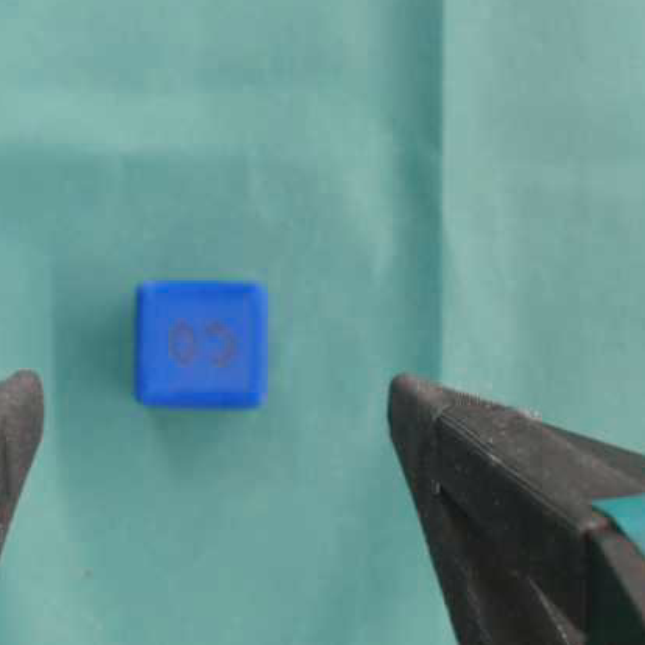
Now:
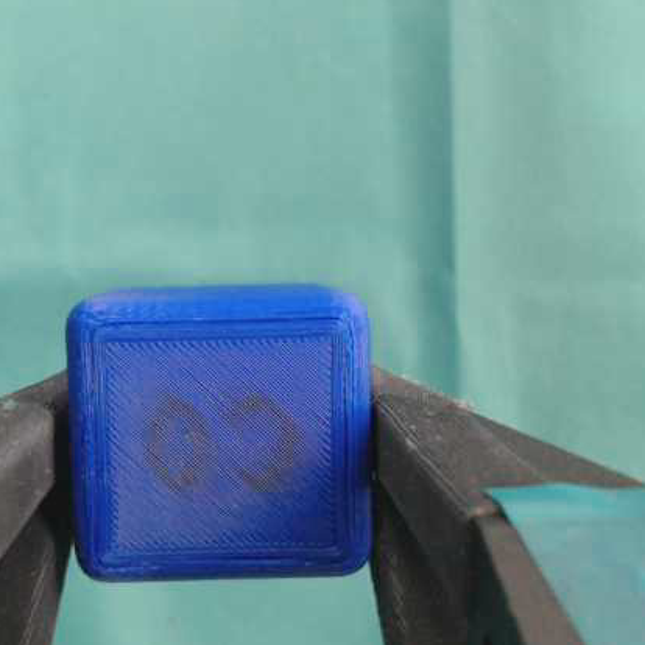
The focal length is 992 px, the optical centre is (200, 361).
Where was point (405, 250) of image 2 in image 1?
[381, 122]
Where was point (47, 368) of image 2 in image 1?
out of view
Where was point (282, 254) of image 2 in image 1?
[227, 126]
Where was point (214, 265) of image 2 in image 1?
[141, 139]
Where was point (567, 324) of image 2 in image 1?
[576, 218]
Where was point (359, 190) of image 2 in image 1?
[324, 45]
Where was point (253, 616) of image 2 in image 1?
[187, 570]
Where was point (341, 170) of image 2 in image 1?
[303, 19]
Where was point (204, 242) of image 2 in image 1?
[130, 109]
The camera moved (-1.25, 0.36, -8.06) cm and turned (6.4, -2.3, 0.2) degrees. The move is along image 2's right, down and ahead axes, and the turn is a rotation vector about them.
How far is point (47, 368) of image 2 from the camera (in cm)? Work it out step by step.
Match in image 1: out of view, so can't triangulate
Depth: about 42.4 cm
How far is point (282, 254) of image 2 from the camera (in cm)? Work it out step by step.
Match in image 1: (227, 126)
Lens distortion: small
Without the rotation = (227, 126) rotated by (-6.4, 2.3, -0.2) degrees = (265, 240)
Parallax in x = 265 - 282 = -17 px
Pixels from centre = 265 - 200 = 65 px
Depth = (focal length * move right - pixels from centre * move ahead) / parallax = (992 * (-1.25) - 65 * (-8.06)) / (-17) = (-1240 - (-523.9)) / (-17) = -716.1 / (-17) = 42.1 cm
